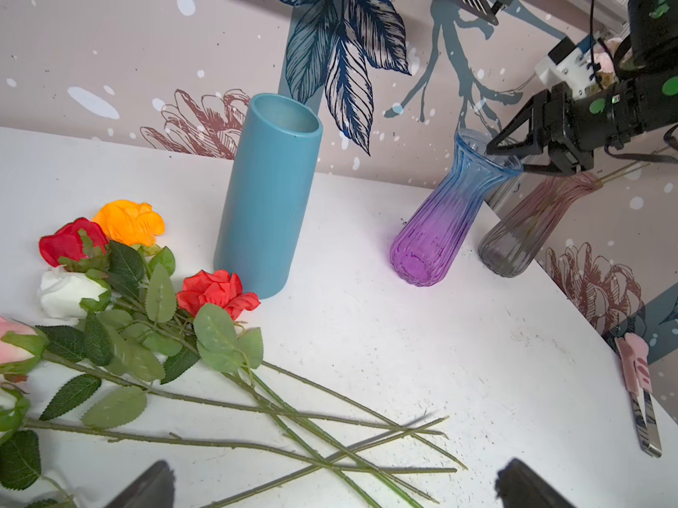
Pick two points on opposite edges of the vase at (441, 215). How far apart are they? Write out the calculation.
Real size ≈ 21.4 cm
Edges: (398, 275), (485, 156)
Apparent size = √((485 − 398)² + (275 − 156)²) = 147 px
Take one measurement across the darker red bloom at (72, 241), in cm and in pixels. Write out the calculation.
Real size ≈ 4.0 cm
Edges: (66, 225), (79, 259)
Apparent size = √((79 − 66)² + (259 − 225)²) = 36 px
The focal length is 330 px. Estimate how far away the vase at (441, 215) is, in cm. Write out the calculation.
Distance = focal length × real size ÷ apparent size = 330 × 21.4 ÷ 147 = 48.0 cm
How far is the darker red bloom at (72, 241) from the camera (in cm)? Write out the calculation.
Distance = focal length × real size ÷ apparent size = 330 × 4.0 ÷ 36 = 36.7 cm
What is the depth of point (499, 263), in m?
0.682
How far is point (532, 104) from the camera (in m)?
0.404
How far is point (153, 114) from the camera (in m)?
0.549
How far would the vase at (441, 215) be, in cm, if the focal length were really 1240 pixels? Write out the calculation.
Distance = focal length × real size ÷ apparent size = 1240 × 21.4 ÷ 147 = 180.5 cm
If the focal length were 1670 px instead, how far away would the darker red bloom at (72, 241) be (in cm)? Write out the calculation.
Distance = focal length × real size ÷ apparent size = 1670 × 4.0 ÷ 36 = 185.6 cm
